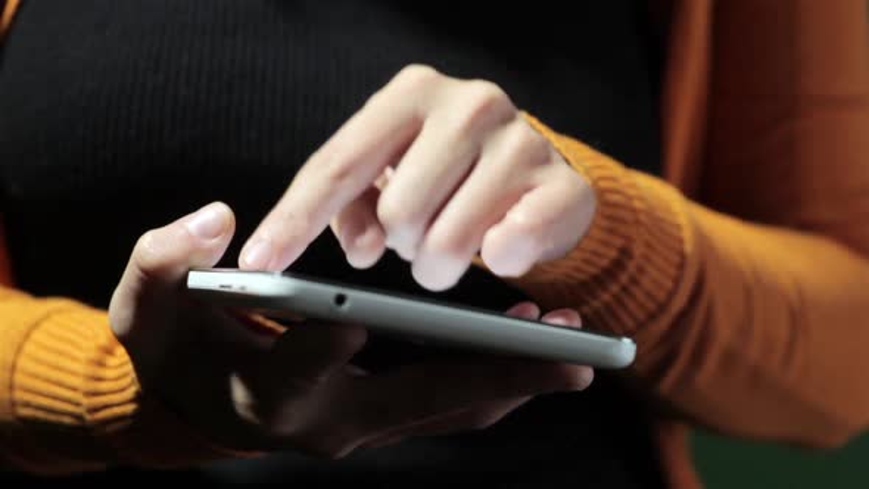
Prompt: What distance is the tablet from the camera at? Give it in centimetres.
Response: 42.8 cm

